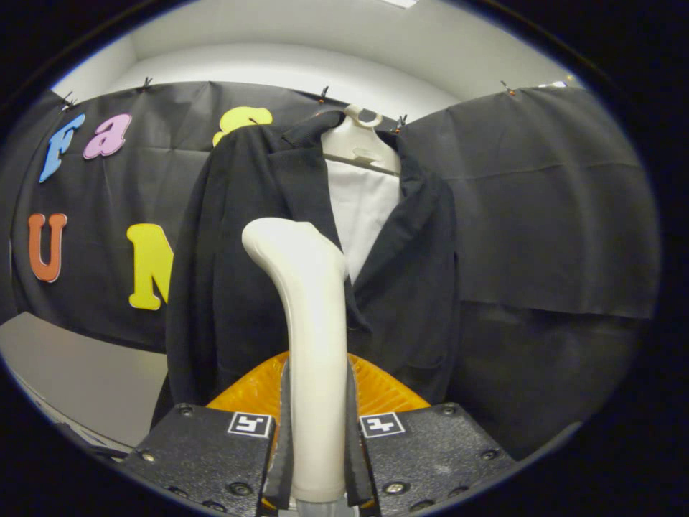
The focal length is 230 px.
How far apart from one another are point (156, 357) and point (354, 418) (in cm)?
46.9

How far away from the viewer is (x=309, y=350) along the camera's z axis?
102 mm

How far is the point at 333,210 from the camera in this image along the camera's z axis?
0.253 m

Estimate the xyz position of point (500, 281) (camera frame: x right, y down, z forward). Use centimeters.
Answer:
(37.5, 5.9, 45.5)

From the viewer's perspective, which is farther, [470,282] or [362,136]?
[470,282]

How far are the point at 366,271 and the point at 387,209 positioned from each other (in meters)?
0.095

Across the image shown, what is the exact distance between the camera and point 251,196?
0.723 feet

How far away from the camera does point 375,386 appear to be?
0.309 feet

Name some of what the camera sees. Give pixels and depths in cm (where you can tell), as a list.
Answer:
- white plastic hanger [359, 143]
- dark fabric suit jacket [229, 273]: 21.1 cm
- white shirt [362, 208]: 26.5 cm
- white plastic garment steamer [307, 323]: 10.9 cm

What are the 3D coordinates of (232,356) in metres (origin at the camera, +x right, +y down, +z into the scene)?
(-0.115, 0.119, 0.202)

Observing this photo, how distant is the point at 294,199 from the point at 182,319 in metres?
0.199

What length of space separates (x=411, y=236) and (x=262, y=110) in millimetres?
732

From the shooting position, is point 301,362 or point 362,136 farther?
point 362,136

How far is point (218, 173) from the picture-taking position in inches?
8.83

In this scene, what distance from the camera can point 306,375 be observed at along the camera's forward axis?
0.093 meters

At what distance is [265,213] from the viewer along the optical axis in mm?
220

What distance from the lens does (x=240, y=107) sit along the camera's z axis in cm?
55.6

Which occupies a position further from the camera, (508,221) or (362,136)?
(508,221)
